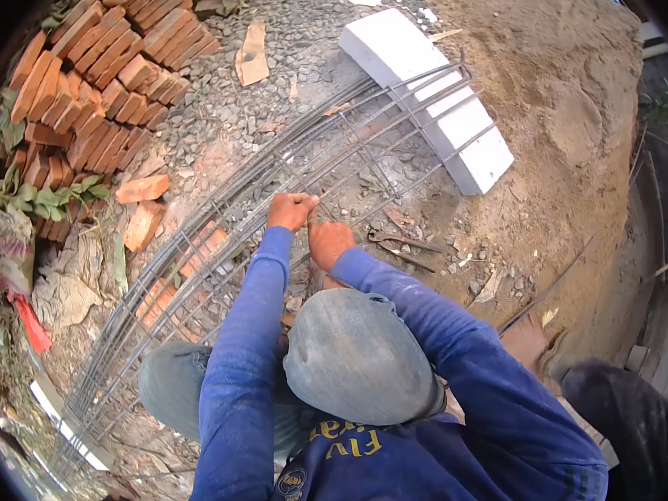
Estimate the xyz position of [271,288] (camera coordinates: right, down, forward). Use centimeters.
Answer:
(-9.4, 5.7, 37.4)

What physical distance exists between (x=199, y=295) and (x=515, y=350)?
1048 millimetres

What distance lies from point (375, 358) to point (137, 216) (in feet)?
2.320

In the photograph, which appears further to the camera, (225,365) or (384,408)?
(225,365)

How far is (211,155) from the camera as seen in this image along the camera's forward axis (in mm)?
612

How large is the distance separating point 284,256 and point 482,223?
634 mm

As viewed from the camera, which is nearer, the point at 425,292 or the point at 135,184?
the point at 425,292

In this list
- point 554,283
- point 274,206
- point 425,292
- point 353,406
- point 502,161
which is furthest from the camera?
point 554,283

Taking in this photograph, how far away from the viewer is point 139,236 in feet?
1.815

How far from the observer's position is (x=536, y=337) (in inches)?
26.17

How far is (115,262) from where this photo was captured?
0.575 metres

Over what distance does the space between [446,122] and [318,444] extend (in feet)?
2.348

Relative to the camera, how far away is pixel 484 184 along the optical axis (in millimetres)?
595

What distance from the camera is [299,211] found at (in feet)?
1.524

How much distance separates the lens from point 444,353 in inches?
12.26

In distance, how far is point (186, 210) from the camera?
61.1 cm

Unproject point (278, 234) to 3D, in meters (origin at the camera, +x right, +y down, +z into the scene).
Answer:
(-0.092, -0.028, 0.424)

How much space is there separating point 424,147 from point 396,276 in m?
0.454

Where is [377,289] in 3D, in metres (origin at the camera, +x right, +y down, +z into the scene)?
(0.067, 0.059, 0.386)

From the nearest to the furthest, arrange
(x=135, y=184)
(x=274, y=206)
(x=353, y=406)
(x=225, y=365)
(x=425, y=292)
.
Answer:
1. (x=353, y=406)
2. (x=225, y=365)
3. (x=425, y=292)
4. (x=274, y=206)
5. (x=135, y=184)

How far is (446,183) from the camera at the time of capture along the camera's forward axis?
68.2 centimetres

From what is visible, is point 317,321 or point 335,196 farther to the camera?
point 335,196

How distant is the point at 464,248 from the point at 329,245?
1.595ft
